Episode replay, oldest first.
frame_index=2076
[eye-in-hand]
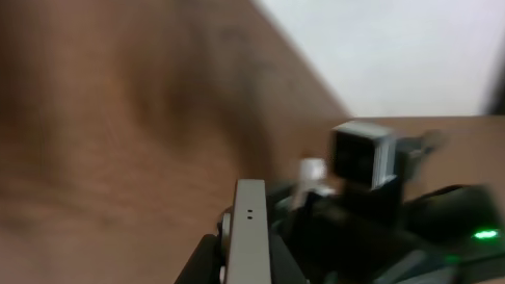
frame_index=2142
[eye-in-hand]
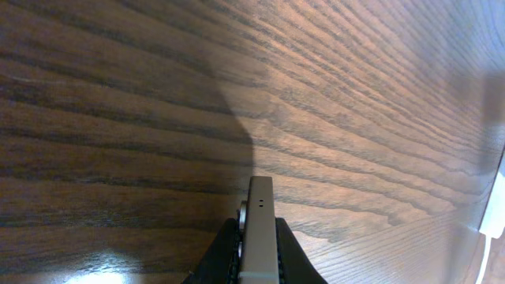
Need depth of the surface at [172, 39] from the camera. That's 8.1 centimetres.
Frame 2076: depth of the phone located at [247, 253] I'd estimate 7.6 centimetres.
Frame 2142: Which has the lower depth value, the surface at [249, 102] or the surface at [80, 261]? Closer: the surface at [80, 261]
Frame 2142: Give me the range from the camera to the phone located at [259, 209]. The phone located at [259, 209] sits about 8.5 centimetres away.
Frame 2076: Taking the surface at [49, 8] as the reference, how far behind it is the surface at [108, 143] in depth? Looks like 5.2 centimetres.
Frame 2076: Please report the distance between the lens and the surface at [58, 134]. I'd say 25.8 centimetres.
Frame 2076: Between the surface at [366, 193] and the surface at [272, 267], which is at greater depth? The surface at [366, 193], by depth.
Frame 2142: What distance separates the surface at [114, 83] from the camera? The surface at [114, 83] sits about 7.3 centimetres away.
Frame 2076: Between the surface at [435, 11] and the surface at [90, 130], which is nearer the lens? The closer one is the surface at [90, 130].
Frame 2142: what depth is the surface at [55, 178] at The surface at [55, 178] sits about 6.9 centimetres away.
